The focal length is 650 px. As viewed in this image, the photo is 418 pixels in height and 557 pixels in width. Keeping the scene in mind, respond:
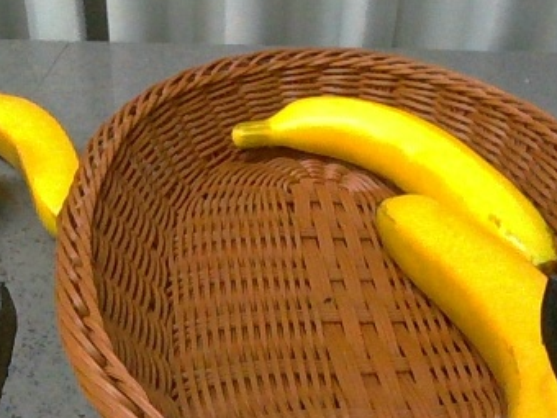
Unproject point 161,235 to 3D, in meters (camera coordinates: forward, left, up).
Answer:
(0.341, 0.062, -0.014)

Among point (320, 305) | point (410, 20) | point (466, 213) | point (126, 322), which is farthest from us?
point (410, 20)

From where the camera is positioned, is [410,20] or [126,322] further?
[410,20]

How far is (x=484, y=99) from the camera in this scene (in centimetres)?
39.4

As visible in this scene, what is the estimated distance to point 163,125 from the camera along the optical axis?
1.219 ft

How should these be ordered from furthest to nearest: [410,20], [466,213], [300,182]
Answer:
[410,20], [300,182], [466,213]

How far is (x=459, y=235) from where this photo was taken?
1.022 ft

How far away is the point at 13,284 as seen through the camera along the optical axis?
32.6 centimetres

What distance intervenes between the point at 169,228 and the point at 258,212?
53mm

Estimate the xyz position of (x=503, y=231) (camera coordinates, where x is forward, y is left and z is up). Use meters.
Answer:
(0.321, -0.105, -0.010)

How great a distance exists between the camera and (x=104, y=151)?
1.041 feet

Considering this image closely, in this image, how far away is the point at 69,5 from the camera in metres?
0.60

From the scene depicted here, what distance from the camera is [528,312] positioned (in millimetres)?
265

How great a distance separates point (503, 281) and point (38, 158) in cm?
25.1

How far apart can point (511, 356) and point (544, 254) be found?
0.07m

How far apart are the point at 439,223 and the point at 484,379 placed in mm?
73

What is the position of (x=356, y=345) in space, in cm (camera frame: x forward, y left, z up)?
(29.8, -3.3, -5.9)

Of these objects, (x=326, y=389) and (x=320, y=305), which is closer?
(x=326, y=389)

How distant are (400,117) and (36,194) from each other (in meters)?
0.21

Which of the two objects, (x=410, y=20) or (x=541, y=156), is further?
(x=410, y=20)

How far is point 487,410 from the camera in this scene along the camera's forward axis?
0.899ft

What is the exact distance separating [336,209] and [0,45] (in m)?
0.40

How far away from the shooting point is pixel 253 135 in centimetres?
39.8
